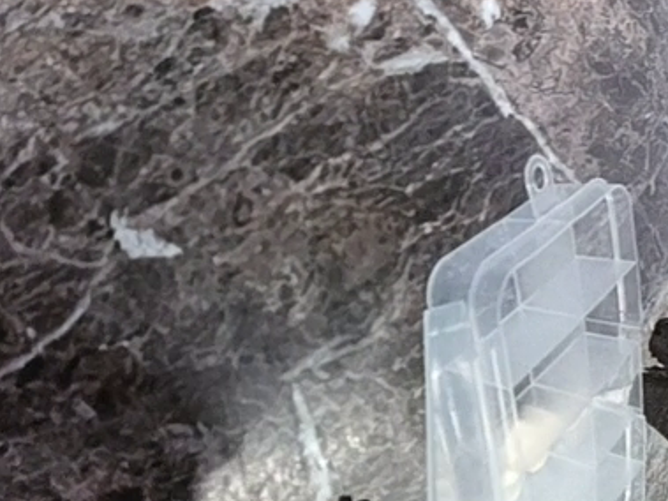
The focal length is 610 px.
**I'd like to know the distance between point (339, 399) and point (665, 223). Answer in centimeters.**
16.2

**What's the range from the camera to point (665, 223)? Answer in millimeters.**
212

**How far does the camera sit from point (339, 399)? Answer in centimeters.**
12.1

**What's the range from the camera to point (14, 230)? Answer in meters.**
0.081

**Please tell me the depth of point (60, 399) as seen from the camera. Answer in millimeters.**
87

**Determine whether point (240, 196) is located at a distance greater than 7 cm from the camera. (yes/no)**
yes

